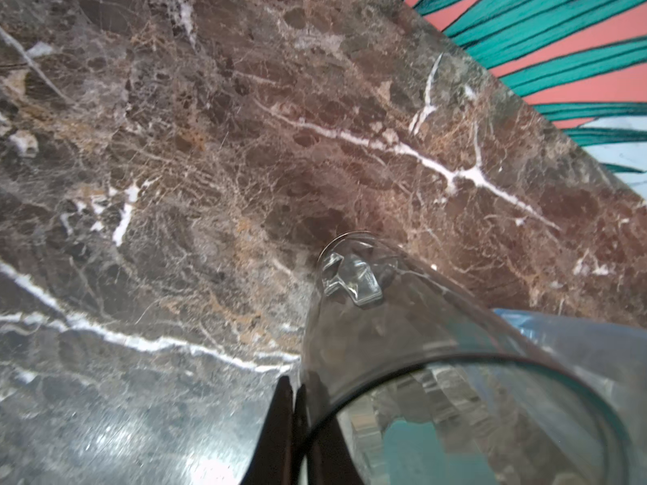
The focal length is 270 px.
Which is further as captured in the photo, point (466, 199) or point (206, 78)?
point (466, 199)

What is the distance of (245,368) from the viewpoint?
0.19m

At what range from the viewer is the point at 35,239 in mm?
154

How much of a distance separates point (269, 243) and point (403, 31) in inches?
7.80

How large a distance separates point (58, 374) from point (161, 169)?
137 millimetres

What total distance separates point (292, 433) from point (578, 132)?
1.205ft

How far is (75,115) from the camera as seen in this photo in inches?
6.30

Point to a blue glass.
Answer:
(611, 348)

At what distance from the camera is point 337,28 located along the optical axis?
21.2 centimetres

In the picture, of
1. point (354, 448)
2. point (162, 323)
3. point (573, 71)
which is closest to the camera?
point (354, 448)

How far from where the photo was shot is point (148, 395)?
0.570ft

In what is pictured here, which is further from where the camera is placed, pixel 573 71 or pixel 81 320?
pixel 573 71

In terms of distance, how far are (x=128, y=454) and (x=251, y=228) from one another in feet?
0.52

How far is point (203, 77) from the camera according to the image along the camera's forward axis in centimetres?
18.3

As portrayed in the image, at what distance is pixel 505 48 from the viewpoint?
244 millimetres

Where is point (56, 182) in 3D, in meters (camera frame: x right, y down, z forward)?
(-0.170, -0.036, 0.157)

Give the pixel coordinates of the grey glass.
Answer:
(402, 336)

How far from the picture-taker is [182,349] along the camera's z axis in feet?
0.59

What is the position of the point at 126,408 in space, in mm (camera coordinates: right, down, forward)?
(-129, 102, 170)

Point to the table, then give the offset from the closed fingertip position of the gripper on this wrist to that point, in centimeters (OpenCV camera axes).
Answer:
(129,168), offset (-12.0, -9.5, 7.4)
